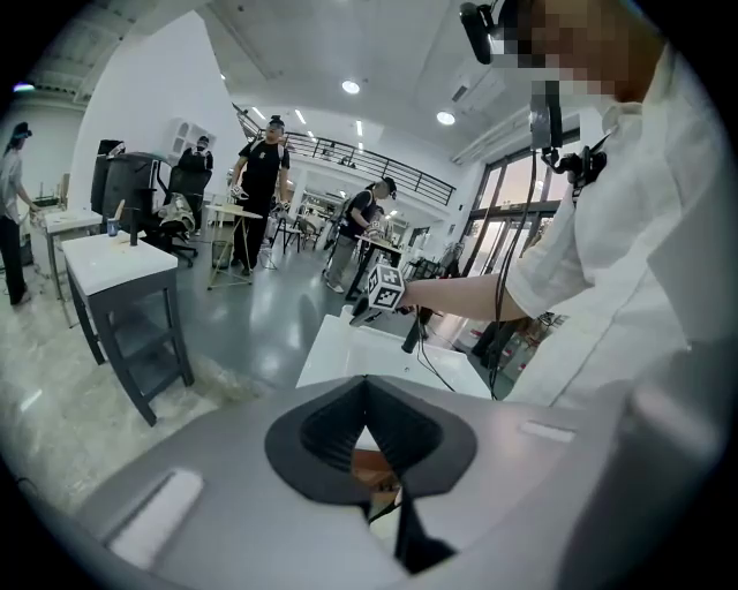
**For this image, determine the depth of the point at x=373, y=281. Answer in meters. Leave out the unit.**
0.41

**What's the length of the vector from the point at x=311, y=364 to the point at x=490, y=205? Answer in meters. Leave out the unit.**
5.17

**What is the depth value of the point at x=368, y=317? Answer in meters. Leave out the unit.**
0.46

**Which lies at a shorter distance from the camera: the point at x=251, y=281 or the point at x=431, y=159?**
point at x=251, y=281

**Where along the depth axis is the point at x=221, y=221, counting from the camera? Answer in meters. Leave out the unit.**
3.27

